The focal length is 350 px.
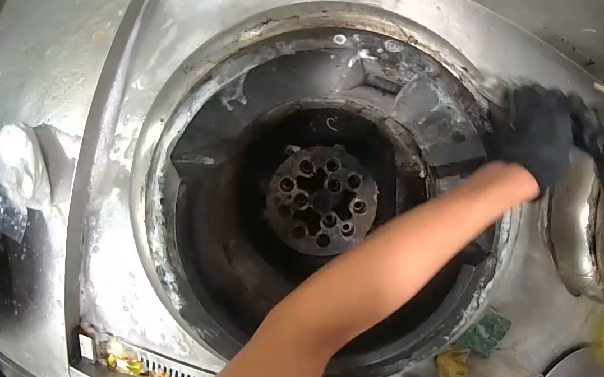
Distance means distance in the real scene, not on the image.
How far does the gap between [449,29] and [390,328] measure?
0.470m

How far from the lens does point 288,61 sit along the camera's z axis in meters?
0.361

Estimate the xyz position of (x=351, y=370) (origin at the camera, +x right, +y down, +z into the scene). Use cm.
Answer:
(5.9, 23.9, 40.5)

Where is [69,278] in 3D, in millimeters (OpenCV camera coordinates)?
(-414, 141, 486)

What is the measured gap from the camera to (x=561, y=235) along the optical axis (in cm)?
46.3

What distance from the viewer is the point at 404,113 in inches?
16.60

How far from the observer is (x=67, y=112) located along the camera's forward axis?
1.459 ft

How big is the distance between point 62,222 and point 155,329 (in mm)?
244

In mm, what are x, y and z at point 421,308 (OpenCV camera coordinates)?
(143, 145, 381)

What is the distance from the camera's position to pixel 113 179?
20.12 inches

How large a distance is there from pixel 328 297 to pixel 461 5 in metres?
0.529

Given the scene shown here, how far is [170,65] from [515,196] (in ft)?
1.650

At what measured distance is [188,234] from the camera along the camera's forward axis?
0.376 m

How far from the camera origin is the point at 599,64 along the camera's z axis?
0.440 metres

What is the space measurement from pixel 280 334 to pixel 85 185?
18.08 inches

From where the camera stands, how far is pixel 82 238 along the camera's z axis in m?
0.515

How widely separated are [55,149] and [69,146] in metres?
0.030

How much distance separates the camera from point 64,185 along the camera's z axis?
0.455 metres
